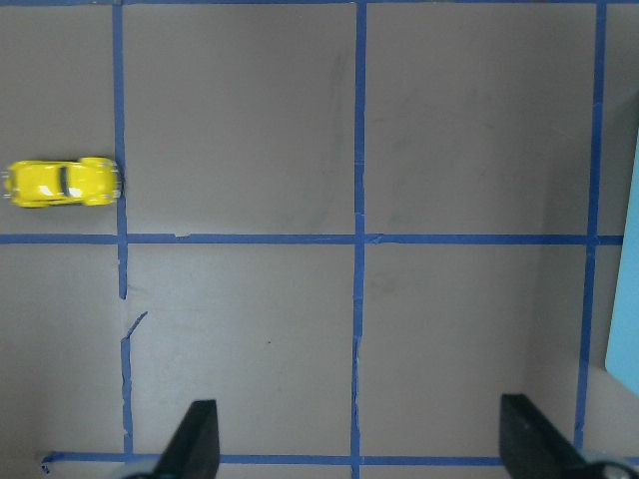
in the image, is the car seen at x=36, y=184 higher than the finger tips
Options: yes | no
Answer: yes
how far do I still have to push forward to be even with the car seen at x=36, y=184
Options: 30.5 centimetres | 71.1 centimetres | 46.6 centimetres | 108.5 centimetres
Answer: 30.5 centimetres
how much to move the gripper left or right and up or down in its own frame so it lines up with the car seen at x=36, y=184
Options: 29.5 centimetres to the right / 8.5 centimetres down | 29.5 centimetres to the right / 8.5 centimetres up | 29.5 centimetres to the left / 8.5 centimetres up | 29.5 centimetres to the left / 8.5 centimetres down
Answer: 29.5 centimetres to the left / 8.5 centimetres up
